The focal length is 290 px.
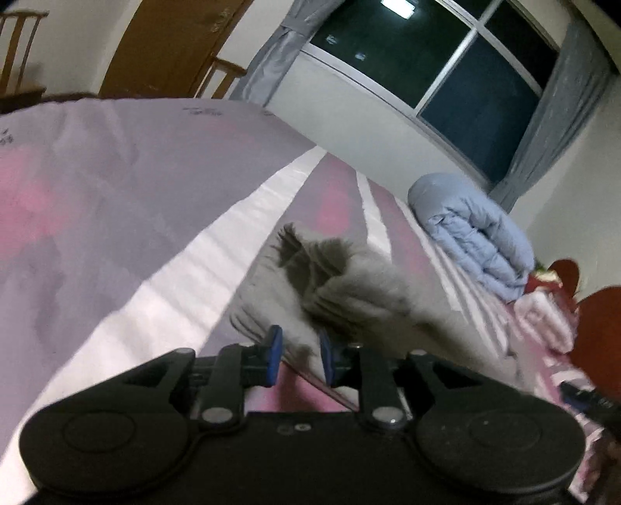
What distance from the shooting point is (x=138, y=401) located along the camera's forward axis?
0.189 ft

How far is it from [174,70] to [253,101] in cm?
62.4

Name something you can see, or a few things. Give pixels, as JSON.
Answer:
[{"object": "pants", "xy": [349, 288]}]

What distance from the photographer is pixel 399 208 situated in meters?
1.023

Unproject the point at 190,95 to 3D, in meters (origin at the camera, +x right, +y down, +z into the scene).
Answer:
(-0.702, -1.042, 1.456)

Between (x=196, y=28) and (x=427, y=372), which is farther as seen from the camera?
(x=196, y=28)

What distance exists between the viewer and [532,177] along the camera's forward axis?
1.463m

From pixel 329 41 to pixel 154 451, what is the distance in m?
1.933

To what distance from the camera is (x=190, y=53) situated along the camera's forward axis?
131.6cm

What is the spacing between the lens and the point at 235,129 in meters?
0.600

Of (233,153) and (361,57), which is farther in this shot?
(361,57)

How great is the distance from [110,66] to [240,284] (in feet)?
7.302

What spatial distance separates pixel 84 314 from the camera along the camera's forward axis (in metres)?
0.127

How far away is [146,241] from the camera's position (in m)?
0.200

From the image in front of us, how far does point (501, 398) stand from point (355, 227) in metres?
0.474

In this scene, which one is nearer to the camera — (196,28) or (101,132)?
(101,132)

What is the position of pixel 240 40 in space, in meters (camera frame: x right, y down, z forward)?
(-0.384, -1.332, 1.303)

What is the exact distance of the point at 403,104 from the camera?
1.494m
